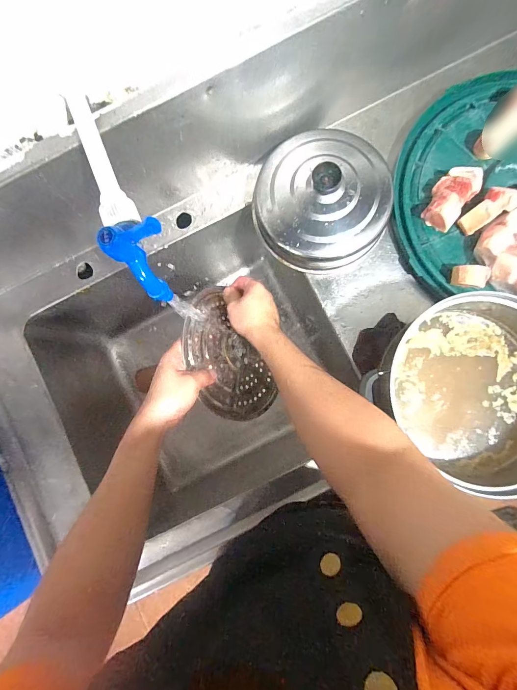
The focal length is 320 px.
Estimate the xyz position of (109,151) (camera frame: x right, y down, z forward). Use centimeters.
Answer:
(-19.2, -24.9, 41.4)

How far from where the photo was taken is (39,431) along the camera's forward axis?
0.564 metres

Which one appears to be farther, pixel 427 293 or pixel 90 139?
pixel 427 293

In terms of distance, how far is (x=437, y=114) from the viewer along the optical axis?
575 millimetres

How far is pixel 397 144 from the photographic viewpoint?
57.8 cm

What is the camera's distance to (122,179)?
47.7 cm

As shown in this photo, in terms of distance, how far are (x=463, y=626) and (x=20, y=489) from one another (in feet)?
2.121

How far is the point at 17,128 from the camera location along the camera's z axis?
1.308 ft

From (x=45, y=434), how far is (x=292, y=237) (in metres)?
0.541

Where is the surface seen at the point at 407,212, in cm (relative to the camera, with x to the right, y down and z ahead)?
(25.4, -22.5, 54.8)

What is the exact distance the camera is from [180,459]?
0.799m

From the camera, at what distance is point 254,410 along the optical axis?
542mm

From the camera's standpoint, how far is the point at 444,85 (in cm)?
60.6

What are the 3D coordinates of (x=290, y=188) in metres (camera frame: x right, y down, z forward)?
(0.051, -0.250, 0.515)

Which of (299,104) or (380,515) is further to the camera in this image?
(299,104)

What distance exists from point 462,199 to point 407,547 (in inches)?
20.16

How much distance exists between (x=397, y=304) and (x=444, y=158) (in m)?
0.282

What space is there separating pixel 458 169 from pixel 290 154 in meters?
0.284

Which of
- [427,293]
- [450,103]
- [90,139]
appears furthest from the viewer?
[450,103]

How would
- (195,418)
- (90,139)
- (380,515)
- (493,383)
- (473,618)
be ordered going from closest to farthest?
1. (473,618)
2. (380,515)
3. (90,139)
4. (493,383)
5. (195,418)

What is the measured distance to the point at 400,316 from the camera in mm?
536

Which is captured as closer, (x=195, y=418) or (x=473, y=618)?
(x=473, y=618)

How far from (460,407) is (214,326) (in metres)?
0.387
